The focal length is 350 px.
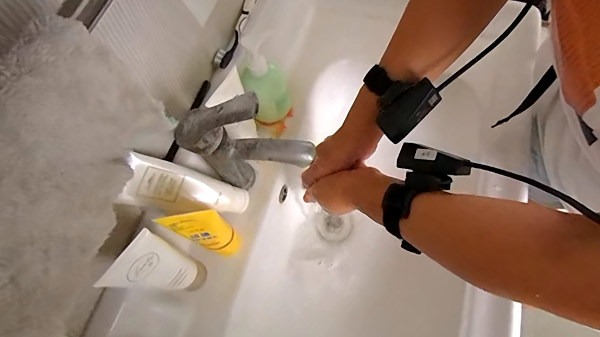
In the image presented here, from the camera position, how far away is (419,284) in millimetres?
545

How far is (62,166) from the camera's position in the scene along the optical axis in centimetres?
20.8

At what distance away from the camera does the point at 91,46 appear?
0.20 metres

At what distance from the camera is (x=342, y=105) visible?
608 mm

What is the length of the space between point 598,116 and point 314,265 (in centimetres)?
44.4

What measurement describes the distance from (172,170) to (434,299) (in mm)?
420

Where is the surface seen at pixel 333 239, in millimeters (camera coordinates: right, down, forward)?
(59, 120, 589)

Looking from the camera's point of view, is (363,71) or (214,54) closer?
(214,54)

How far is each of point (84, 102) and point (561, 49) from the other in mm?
300

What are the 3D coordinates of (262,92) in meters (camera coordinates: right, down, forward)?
(-0.053, -0.108, 0.494)

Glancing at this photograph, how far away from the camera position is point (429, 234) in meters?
0.30

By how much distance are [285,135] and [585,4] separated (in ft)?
1.32

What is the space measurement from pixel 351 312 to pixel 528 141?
14.00 inches

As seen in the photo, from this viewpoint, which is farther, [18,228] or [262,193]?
[262,193]

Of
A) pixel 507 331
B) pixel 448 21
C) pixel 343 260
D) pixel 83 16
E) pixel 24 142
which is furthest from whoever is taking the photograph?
pixel 343 260

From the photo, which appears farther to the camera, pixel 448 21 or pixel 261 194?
pixel 261 194

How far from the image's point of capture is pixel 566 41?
8.36 inches

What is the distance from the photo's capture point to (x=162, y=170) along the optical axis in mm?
409

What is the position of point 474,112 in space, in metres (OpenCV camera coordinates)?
(0.280, -0.091, 0.535)

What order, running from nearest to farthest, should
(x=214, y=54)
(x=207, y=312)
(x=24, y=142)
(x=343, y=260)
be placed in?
(x=24, y=142) < (x=207, y=312) < (x=214, y=54) < (x=343, y=260)

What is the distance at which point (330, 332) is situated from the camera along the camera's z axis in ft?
1.67

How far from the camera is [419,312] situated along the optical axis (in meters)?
0.52

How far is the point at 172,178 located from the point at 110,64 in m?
0.22
